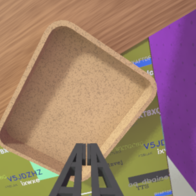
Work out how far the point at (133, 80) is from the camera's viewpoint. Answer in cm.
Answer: 20.1 cm
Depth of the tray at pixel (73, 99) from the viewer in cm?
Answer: 20.2 cm
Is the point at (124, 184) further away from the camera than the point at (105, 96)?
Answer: yes
